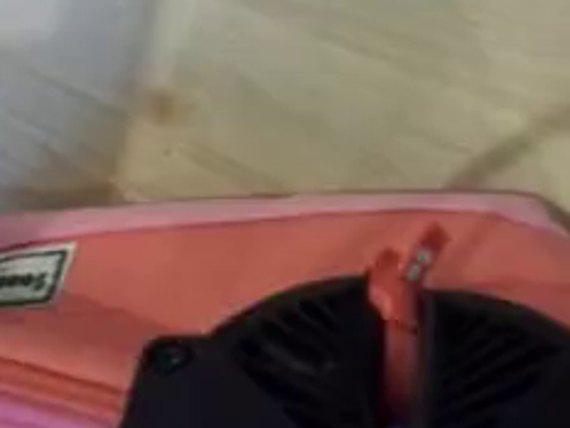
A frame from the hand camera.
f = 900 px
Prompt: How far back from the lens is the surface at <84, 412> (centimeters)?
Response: About 21.2 centimeters from the camera.

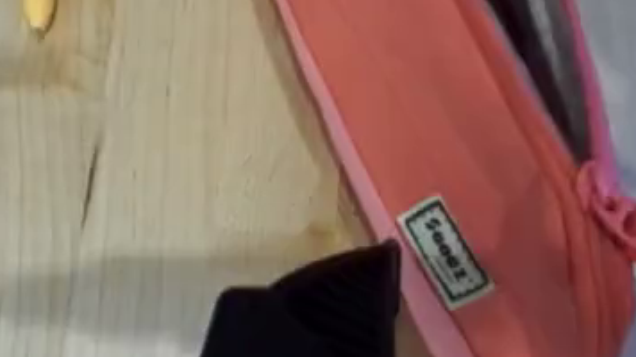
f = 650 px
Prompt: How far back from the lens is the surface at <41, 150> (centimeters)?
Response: About 25.3 centimeters from the camera.

